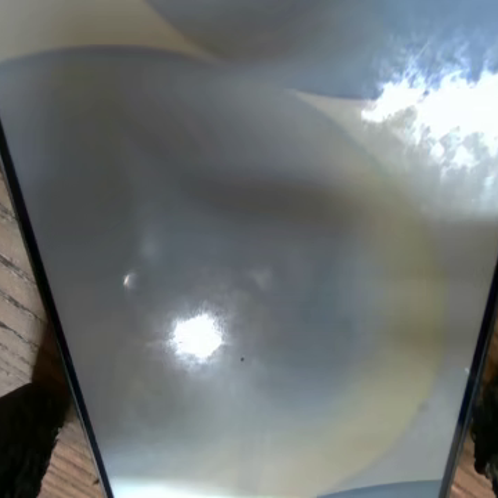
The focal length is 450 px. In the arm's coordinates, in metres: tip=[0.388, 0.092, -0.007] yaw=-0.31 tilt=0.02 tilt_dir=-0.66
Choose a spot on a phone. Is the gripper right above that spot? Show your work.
Phone: pixel (273, 237)
Going straight down, the gripper lands at: (269, 408)
Error right in the image ≈ 0.000 m
Error up in the image ≈ 0.041 m
Image right, in the arm's axes = (cos(yaw), sin(yaw)) = (cos(-0.31), sin(-0.31)) = (0.952, -0.305)
Image up, in the arm's axes = (-sin(yaw), cos(yaw)) = (0.305, 0.952)
Move = error right * image right + error up * image up = 0.000 * (0.952, -0.305) + 0.041 * (0.305, 0.952) = (0.013, 0.039) m
Target = tip + move = (0.388, 0.092) + (0.013, 0.039) = (0.401, 0.131) m
Distance to move = sqrt(0.013^2 + 0.039^2) = 0.041 m
Lined up (within 0.02 m)? 0.041 >= 0.02, so no
